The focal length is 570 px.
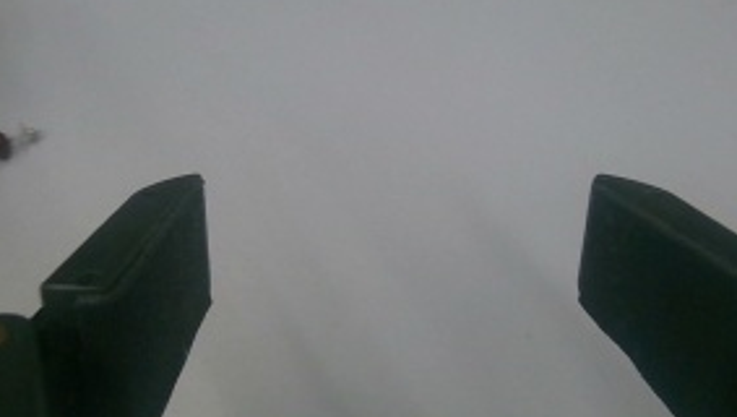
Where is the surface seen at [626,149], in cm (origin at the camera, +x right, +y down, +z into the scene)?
(10.7, -2.5, 24.0)

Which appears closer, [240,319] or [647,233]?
[647,233]

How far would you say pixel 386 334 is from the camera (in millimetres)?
188

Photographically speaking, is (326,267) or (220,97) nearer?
(326,267)

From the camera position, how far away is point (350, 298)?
0.640ft

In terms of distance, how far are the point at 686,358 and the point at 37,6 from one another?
32.8 centimetres

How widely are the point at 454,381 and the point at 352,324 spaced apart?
0.119 feet

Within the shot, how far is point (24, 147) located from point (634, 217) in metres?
0.234

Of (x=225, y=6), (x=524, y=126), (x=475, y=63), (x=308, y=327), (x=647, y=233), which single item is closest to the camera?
(x=647, y=233)

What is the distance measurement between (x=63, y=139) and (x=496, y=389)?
0.642 ft

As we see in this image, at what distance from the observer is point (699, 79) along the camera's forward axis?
269mm

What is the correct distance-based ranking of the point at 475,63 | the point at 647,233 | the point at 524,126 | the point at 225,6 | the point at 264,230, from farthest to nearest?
the point at 225,6 → the point at 475,63 → the point at 524,126 → the point at 264,230 → the point at 647,233

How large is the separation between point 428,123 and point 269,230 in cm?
8.5

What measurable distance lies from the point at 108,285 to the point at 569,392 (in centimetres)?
15.4

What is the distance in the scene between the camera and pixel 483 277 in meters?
0.202

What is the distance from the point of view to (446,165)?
23.2 cm

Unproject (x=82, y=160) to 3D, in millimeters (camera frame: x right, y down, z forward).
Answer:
(-118, -20, 225)

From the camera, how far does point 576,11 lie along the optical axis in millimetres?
298

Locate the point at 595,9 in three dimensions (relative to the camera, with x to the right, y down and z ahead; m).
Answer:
(0.119, -0.105, 0.299)

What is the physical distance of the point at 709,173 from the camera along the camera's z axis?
0.234m

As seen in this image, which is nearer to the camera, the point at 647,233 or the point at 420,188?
the point at 647,233

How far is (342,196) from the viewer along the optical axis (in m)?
0.220

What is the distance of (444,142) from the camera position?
9.43 inches
